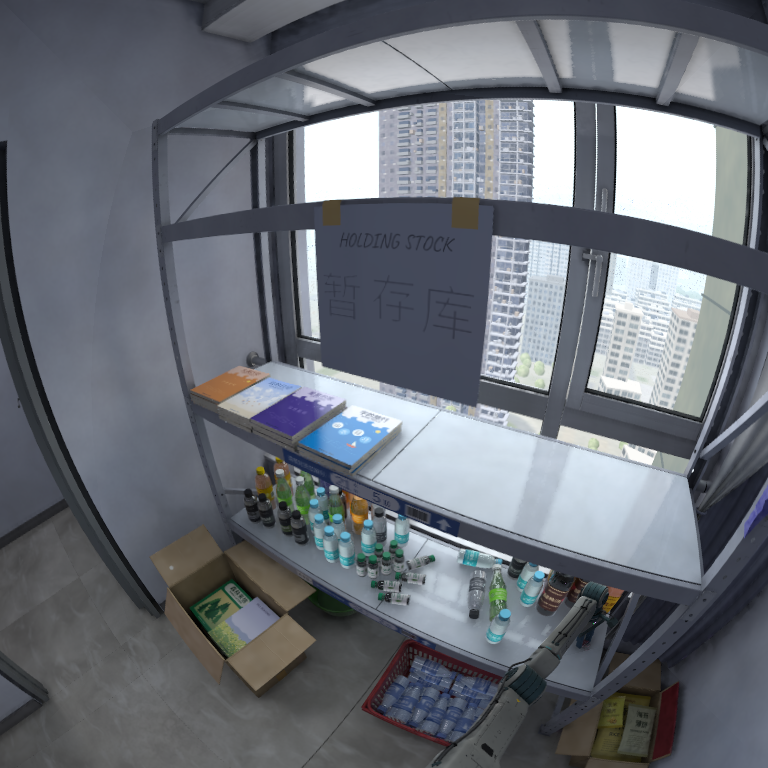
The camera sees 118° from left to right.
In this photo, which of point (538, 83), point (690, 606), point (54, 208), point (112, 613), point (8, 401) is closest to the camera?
point (690, 606)

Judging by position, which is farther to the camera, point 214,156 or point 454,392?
point 214,156

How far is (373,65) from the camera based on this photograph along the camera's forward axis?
0.580m

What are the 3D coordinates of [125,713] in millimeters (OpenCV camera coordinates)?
(-1096, 1397, 850)

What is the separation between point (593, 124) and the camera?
0.765 meters

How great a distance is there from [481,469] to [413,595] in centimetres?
59.7

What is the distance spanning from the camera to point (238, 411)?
1.004 m

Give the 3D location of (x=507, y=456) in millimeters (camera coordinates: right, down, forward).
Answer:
(311, 182, 890)

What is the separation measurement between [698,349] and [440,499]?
642.0 centimetres

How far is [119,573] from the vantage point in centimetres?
119.2

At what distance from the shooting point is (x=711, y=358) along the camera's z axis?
395.0 centimetres

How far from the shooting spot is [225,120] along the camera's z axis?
86.7 cm

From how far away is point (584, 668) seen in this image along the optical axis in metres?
0.792

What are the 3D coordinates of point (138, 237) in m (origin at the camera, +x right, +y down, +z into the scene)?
(-0.852, -0.509, 1.029)

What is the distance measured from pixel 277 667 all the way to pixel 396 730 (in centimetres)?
58.0

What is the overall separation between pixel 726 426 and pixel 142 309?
2033 millimetres

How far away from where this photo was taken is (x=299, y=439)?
919 mm

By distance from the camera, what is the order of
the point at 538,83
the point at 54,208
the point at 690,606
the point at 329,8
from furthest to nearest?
the point at 329,8 → the point at 54,208 → the point at 538,83 → the point at 690,606

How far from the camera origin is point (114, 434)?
1114 mm

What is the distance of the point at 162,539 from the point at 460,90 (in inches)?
77.09

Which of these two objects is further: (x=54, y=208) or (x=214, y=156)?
(x=214, y=156)

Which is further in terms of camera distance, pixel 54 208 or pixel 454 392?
pixel 54 208

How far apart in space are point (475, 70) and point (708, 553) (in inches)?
57.72
